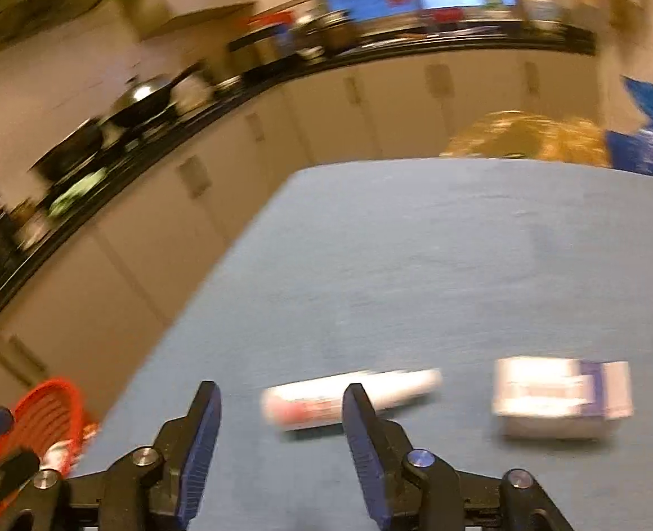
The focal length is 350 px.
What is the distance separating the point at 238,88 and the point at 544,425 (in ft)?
5.35

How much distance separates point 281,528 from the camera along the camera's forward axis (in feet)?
0.51

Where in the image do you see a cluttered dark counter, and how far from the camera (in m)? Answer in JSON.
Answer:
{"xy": [151, 138], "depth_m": 1.032}

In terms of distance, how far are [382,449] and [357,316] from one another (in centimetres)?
19.4

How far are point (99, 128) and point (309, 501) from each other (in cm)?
117.0

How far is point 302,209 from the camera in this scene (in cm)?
42.8

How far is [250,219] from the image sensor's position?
1344mm

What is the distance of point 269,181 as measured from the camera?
1440 mm

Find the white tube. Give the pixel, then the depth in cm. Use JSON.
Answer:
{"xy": [321, 399], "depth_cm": 18.9}

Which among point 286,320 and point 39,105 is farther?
point 39,105

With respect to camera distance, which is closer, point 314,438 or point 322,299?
point 314,438

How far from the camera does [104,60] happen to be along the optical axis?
1.15 meters

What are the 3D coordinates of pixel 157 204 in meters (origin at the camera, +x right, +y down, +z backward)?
(-0.503, -0.197, -0.947)

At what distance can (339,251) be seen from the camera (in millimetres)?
342

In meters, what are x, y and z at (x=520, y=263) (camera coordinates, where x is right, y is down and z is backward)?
(0.168, -0.005, -0.264)

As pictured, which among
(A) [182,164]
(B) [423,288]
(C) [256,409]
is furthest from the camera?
(A) [182,164]

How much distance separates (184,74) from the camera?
3.298ft

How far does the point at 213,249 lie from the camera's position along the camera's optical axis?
3.854 feet

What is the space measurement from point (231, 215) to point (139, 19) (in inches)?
45.88
